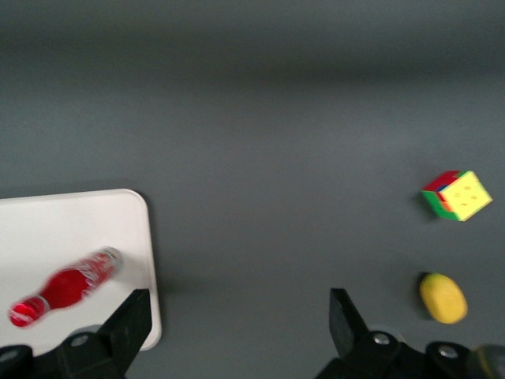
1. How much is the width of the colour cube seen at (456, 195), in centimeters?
7.8 centimeters
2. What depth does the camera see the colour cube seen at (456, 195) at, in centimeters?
45.1 centimeters
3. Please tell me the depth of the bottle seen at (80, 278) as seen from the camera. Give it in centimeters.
38.5 centimeters
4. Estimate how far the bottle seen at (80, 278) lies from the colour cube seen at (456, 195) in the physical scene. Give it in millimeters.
539 millimeters
